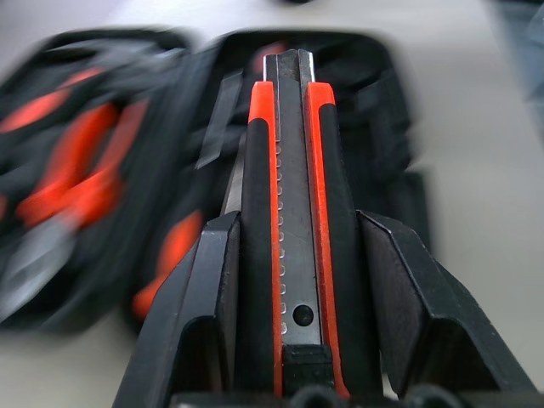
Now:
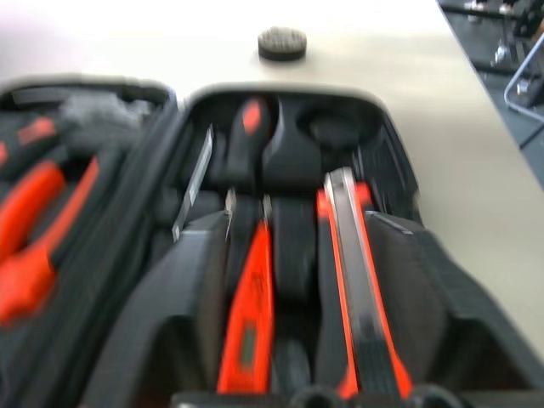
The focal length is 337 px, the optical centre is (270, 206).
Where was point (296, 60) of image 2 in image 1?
[308, 2]
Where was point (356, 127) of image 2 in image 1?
[363, 63]
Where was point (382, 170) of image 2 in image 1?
[383, 99]
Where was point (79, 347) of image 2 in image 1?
[146, 237]
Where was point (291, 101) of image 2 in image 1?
[304, 41]
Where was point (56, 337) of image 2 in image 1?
[129, 229]
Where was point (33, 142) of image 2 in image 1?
[82, 88]
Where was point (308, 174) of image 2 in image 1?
hidden
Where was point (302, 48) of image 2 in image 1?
out of view
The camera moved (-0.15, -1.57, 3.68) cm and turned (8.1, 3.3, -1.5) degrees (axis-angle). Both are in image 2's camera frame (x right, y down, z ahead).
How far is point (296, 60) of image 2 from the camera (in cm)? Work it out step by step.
Match in image 1: (308, 2)
Lens distortion: small
Corrected for the turn = (308, 2) rotated by (-8.1, -3.3, 1.5) degrees = (291, 64)
Disparity in x = 291 − 296 = -5 px, too small to triangulate
Depth by eye ≈ 34.6 cm
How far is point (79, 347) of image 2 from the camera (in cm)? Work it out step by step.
Match in image 1: (146, 237)
Lens distortion: small
Corrected for the turn = (146, 237) rotated by (-8.1, -3.3, 1.5) degrees = (119, 284)
Disparity in y = 284 − 347 = -63 px
Pixels from centre = 284 − 206 = 78 px
Depth = (focal length × move down − pixels from centre × move ahead) / disparity = (337 × (-1.57) − 78 × 3.68) / (-63) = (-529.09 − 287.04) / (-63) = -816.13 / (-63) = 13.0 cm
